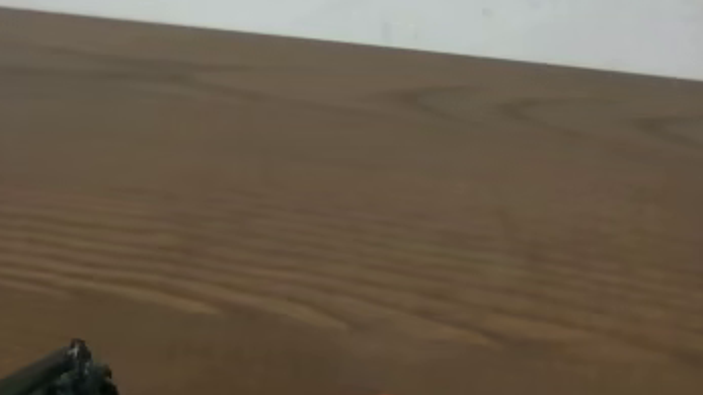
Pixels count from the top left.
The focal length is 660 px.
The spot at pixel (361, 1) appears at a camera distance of 58.7 centimetres.
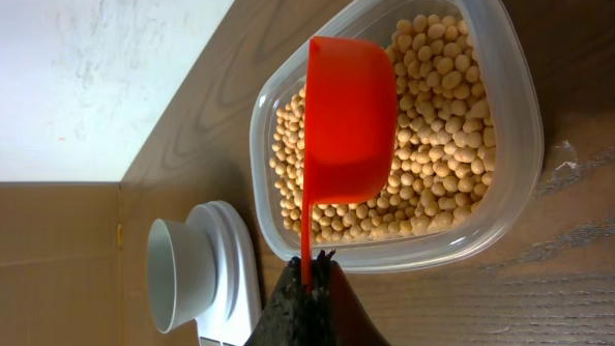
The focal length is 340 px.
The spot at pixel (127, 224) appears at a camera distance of 94.0 centimetres.
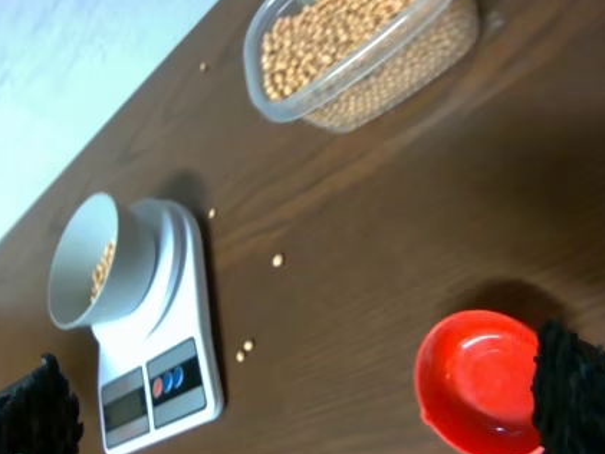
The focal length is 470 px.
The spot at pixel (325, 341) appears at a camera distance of 31.0 centimetres.
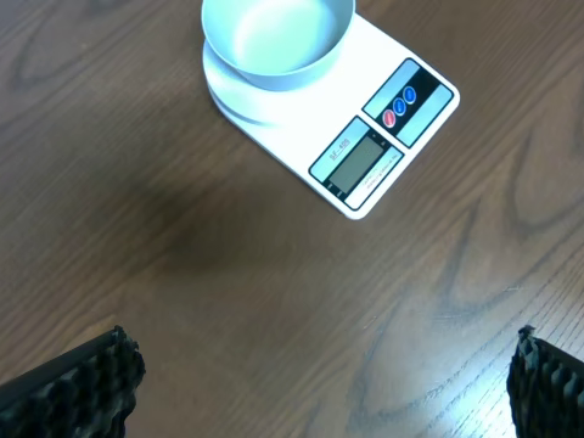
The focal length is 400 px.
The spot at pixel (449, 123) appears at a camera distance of 34.9 centimetres.
